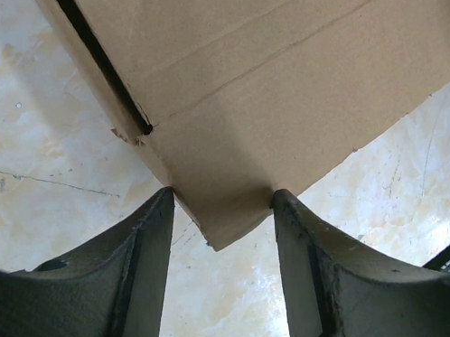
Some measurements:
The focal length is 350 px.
Query: Relative to my fingertips, how far to the side is the box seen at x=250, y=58, in inches?
Result: right: 0.3 inches
Query: Ignoring left-right and up-down, how far ahead of the fingers along the gripper's axis is the box?
A: 0.7 inches
B: 1.5 inches
C: 0.2 inches
D: 0.3 inches
Result: B: 1.5 inches
